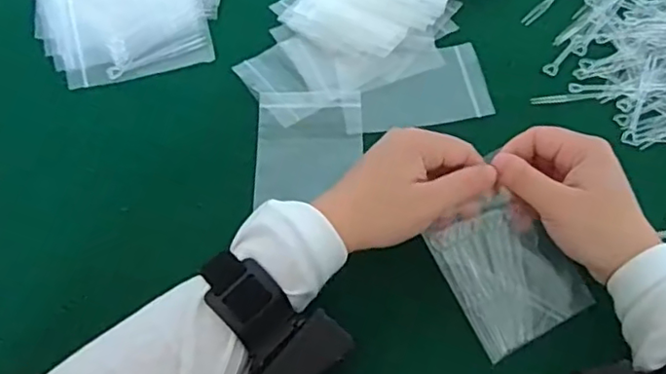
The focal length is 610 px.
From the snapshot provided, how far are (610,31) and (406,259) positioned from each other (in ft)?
0.959

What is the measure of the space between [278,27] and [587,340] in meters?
0.358

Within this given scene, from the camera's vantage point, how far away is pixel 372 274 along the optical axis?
1.374 feet

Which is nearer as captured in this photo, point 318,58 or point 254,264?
point 254,264

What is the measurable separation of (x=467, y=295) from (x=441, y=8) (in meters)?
0.271

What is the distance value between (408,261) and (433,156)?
8.0cm

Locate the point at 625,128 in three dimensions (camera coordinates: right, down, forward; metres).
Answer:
(0.235, -0.047, 0.473)

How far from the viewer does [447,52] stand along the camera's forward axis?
523 millimetres

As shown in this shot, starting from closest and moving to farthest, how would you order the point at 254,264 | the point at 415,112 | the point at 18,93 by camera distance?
the point at 254,264 → the point at 415,112 → the point at 18,93

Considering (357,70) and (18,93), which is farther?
(18,93)

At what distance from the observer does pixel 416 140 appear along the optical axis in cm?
38.2

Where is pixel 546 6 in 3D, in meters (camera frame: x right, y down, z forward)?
(0.198, -0.168, 0.549)

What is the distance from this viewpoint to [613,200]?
0.353 metres

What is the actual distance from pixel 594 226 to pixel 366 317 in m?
0.162

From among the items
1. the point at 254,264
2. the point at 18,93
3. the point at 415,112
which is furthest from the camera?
the point at 18,93

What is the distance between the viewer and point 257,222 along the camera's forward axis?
0.368 meters

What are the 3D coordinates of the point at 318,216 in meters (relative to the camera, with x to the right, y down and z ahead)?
(-0.008, 0.018, 0.366)

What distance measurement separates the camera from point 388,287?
1.377 feet

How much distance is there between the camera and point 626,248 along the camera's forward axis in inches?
13.61

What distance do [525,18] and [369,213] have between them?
289 mm

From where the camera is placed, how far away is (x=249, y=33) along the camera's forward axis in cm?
54.2

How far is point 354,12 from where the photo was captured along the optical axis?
0.523 m

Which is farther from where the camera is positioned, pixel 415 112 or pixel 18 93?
pixel 18 93
